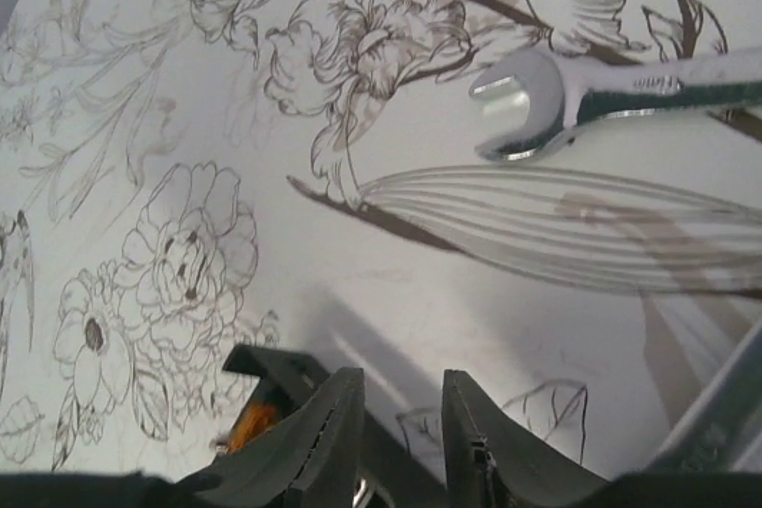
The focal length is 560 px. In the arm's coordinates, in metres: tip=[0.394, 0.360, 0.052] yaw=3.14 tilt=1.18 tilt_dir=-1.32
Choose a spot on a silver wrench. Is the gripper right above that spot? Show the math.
Silver wrench: at (572, 92)
Going straight down, the gripper lands at: (461, 394)
Offset right in the image ~ 0.046 m
Offset up in the image ~ 0.091 m
Image right, in the arm's axes = (cos(yaw), sin(yaw)) = (cos(3.14), sin(3.14)) = (-1.000, 0.002)
Image up, in the arm's axes = (-sin(yaw), cos(yaw)) = (-0.002, -1.000)
Move = offset right * image right + offset up * image up = 0.046 * (-1.000, 0.002) + 0.091 * (-0.002, -1.000) = (-0.046, -0.091) m
New position = tip + move = (0.394, 0.360) + (-0.046, -0.091) = (0.348, 0.269) m
Length of the move = sqrt((-0.046)**2 + (-0.091)**2) = 0.102 m
Lined up (within 0.02 m)? 0.102 >= 0.02, so no
